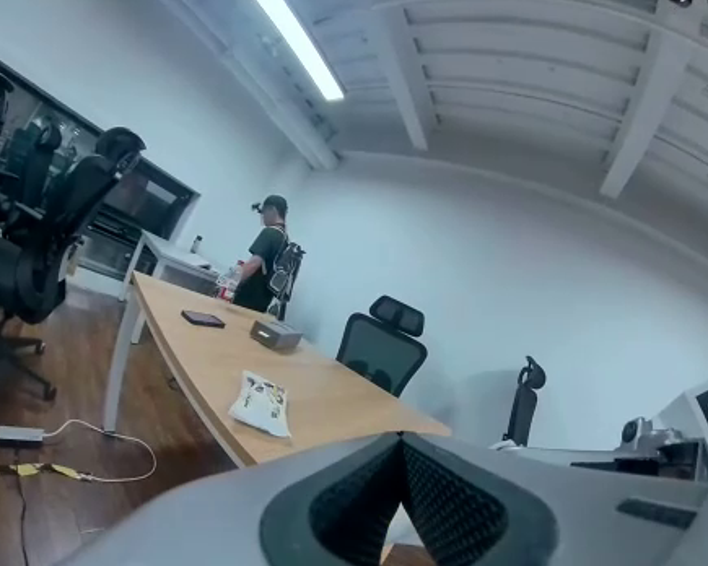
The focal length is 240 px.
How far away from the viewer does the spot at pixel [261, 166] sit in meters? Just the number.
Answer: 2.97
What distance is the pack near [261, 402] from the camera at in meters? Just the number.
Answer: 0.42
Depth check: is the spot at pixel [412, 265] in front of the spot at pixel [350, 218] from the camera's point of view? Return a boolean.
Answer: true
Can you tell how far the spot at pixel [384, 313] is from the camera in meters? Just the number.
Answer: 1.51
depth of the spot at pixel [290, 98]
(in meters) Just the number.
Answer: 2.25
